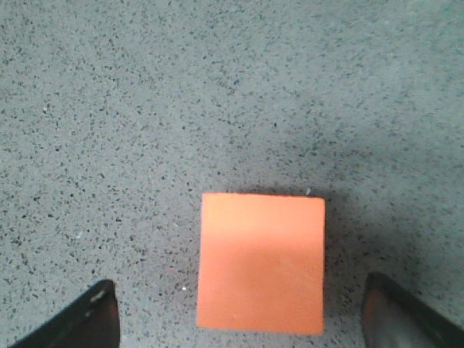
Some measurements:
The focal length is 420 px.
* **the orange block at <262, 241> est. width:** 5.7 cm.
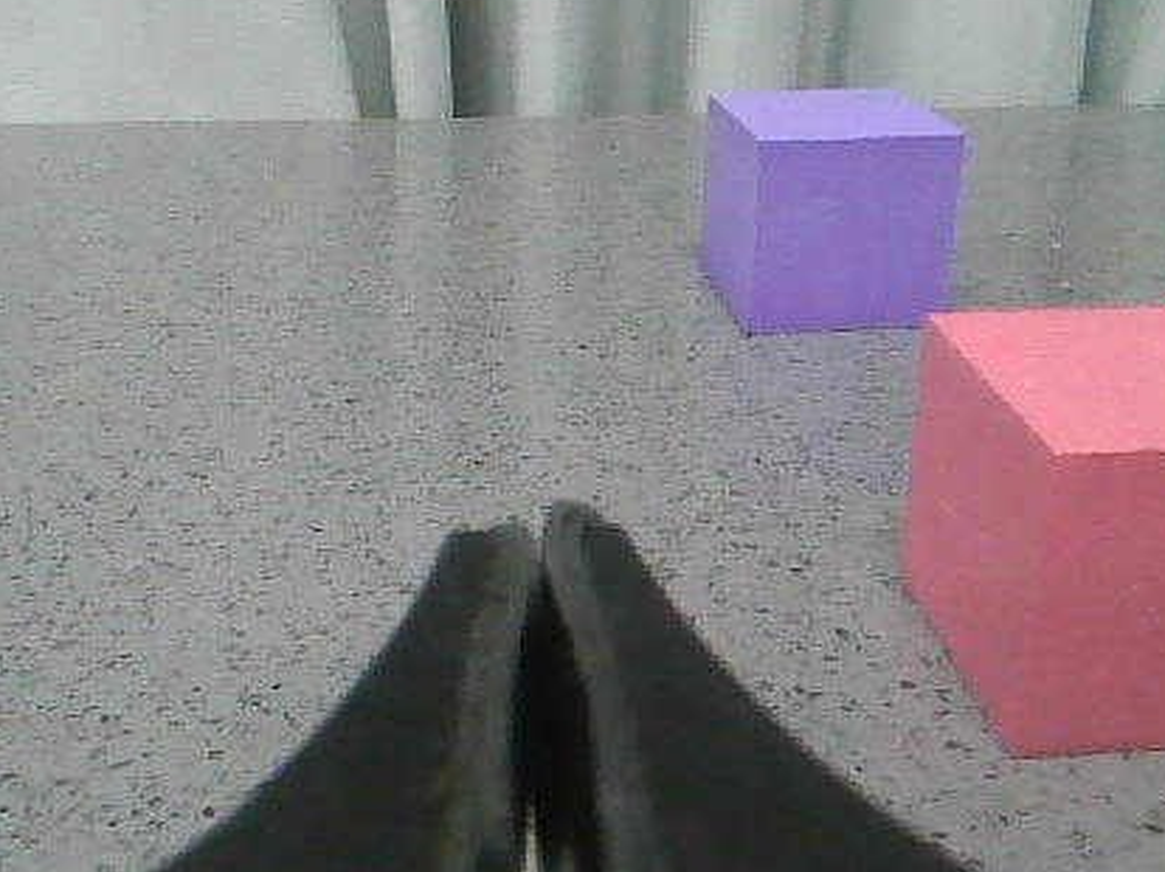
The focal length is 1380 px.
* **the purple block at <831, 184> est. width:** 7.9 cm.
